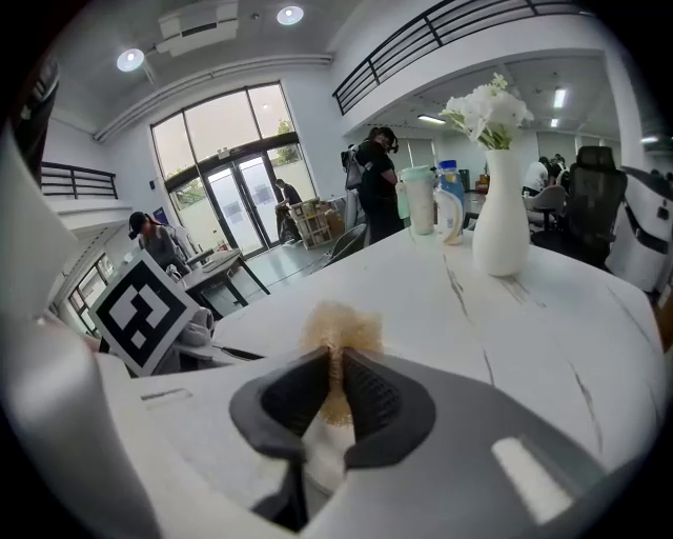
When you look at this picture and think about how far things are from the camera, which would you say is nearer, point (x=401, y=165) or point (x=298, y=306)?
point (x=298, y=306)
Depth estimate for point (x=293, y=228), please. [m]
3.7
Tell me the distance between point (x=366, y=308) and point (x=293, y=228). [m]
3.8
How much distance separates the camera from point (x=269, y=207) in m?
3.7
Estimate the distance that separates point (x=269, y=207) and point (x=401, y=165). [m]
4.1
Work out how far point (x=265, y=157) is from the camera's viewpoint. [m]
3.3
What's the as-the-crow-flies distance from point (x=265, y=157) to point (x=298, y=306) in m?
4.5
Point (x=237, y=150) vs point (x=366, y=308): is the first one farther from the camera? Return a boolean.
True
